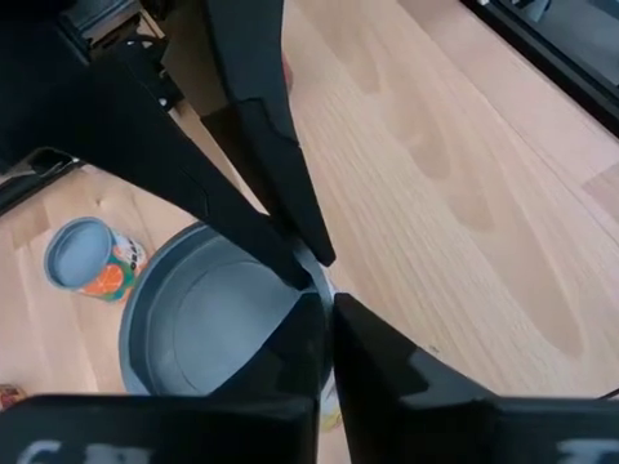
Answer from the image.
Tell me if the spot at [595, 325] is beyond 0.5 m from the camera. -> no
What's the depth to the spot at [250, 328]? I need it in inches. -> 4.6 in
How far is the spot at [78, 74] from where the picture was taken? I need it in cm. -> 6.7 cm
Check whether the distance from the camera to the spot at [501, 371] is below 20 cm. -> no
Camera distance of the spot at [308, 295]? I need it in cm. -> 10.4 cm
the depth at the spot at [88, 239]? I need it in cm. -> 34.0 cm
